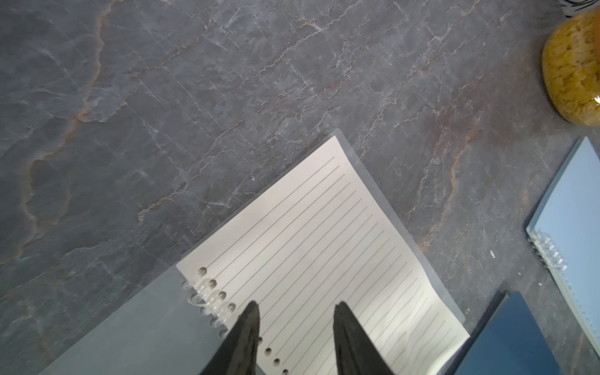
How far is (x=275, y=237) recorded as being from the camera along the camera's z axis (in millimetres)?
153

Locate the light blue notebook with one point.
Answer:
(578, 220)

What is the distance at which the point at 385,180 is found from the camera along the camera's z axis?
0.190 meters

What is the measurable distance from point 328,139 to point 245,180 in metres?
0.076

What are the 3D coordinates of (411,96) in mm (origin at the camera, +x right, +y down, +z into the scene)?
(113, -87, 208)

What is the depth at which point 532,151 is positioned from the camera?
0.844ft

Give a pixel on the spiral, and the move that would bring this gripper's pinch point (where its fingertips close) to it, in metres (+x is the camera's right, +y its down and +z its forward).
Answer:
(210, 299), offset (-0.058, 0.017, 0.043)

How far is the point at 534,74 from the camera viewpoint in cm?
27.4

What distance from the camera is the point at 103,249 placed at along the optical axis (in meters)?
0.125

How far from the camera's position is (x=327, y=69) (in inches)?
7.18

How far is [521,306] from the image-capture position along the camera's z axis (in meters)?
0.215

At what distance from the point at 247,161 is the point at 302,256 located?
0.258 feet

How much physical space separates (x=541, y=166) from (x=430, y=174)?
181 mm

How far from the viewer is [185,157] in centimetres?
14.3

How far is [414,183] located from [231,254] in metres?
0.173

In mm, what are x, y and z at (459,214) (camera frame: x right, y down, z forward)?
(164, 24, 212)

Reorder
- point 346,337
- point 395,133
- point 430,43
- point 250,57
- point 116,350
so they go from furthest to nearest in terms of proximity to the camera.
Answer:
point 430,43
point 395,133
point 250,57
point 116,350
point 346,337

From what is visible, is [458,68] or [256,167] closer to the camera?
[256,167]

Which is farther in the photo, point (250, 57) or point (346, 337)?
point (250, 57)
